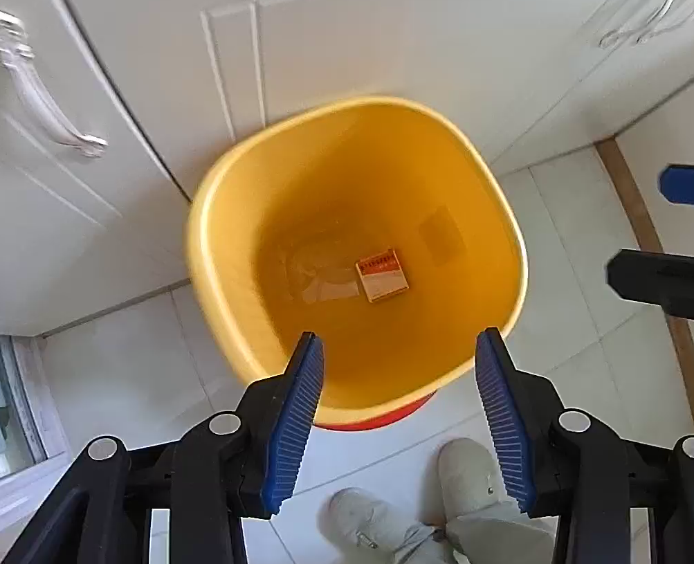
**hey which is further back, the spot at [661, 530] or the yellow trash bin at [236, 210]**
The yellow trash bin at [236, 210]

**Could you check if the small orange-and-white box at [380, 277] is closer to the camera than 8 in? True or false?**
False

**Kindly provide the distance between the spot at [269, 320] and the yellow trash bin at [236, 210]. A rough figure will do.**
Approx. 5 in

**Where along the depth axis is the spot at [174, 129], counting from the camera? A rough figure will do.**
Approx. 10 in

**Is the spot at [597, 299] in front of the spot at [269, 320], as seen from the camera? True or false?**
False

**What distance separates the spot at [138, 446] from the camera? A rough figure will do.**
Approx. 27 in

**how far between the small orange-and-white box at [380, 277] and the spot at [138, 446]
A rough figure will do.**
Approx. 22 in

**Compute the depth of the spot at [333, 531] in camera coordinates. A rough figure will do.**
Approx. 28 in

